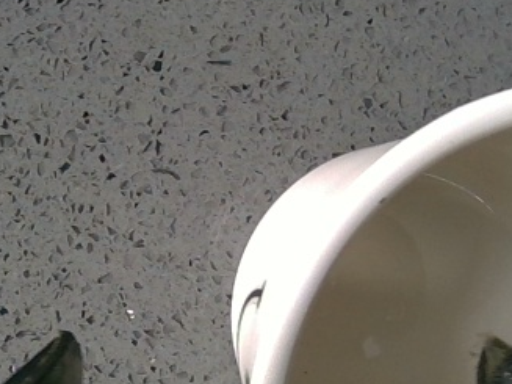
Operator: What is the projected distance from the fingertips to the mug along the approach direction?
Robot: Roughly 5.0 centimetres.
Operator: My fingers vs the mug: how far apart, left to right?
Robot: Roughly 3.0 centimetres right.
